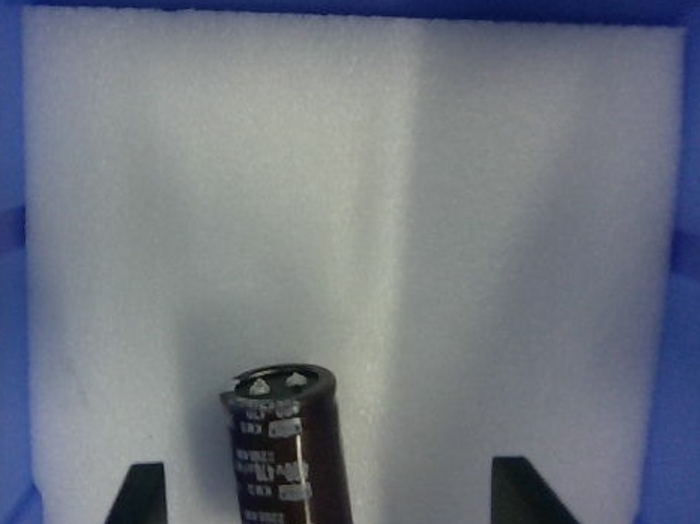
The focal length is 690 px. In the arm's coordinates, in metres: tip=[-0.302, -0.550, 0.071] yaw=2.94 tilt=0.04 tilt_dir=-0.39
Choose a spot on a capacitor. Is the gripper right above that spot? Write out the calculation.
Capacitor: pixel (281, 407)
Where the gripper would land: (322, 441)
Gap right in the image ≈ -0.011 m
Gap up in the image ≈ 0.010 m
Image right, in the arm's axes = (cos(yaw), sin(yaw)) = (cos(2.94), sin(2.94)) = (-0.980, 0.200)
Image up, in the arm's axes = (-sin(yaw), cos(yaw)) = (-0.200, -0.980)
Move = gap right * image right + gap up * image up = -0.011 * (-0.980, 0.200) + 0.010 * (-0.200, -0.980) = (0.009, -0.012) m
New position = tip + move = (-0.302, -0.550) + (0.009, -0.012) = (-0.293, -0.562) m
Length of the move = sqrt(0.009^2 + (-0.012)^2) = 0.015 m
Lined up (within 0.02 m)? 0.015 < 0.02, so yes
